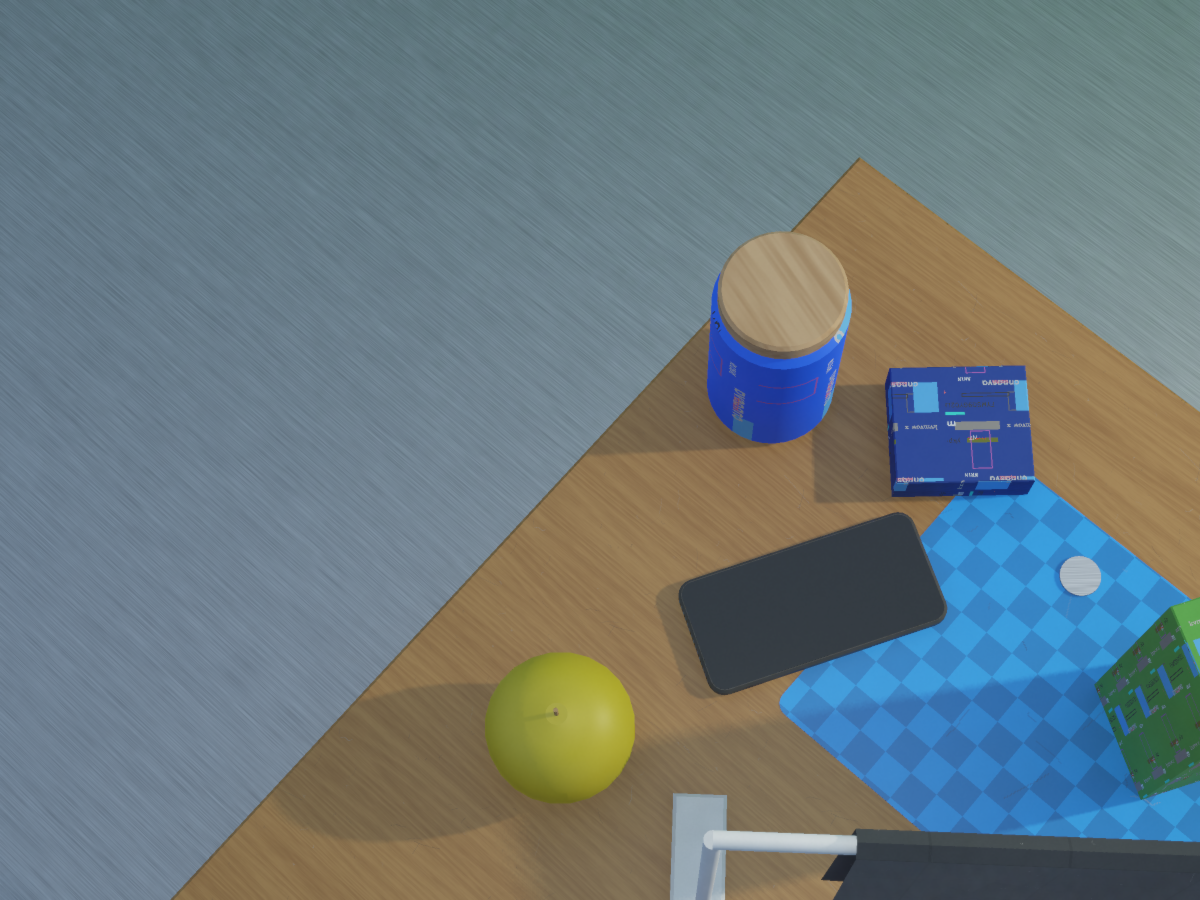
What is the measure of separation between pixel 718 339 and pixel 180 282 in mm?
1251

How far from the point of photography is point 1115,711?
1096 millimetres

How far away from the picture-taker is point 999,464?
1.138 metres

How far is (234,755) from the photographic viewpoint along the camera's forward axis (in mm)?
2023

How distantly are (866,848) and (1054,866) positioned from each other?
0.065 metres

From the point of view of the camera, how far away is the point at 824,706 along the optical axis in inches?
44.22

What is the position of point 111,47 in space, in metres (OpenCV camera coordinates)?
(-0.569, -0.469, 2.297)

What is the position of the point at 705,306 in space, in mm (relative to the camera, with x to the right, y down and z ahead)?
(116, -158, 2167)

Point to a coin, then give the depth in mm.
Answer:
(1080, 576), 1141 mm

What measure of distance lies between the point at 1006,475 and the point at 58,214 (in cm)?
141.1

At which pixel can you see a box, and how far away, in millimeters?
(959, 431), 1145 millimeters

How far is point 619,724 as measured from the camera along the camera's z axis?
1.061 m

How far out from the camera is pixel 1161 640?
980 mm

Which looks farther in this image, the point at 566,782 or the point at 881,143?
the point at 881,143

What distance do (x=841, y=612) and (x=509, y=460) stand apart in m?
1.016

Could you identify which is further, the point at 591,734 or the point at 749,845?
the point at 591,734

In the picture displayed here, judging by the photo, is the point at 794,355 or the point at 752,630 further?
the point at 752,630

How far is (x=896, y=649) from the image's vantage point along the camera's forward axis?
1.133 metres

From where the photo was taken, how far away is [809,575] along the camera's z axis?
1.140 meters
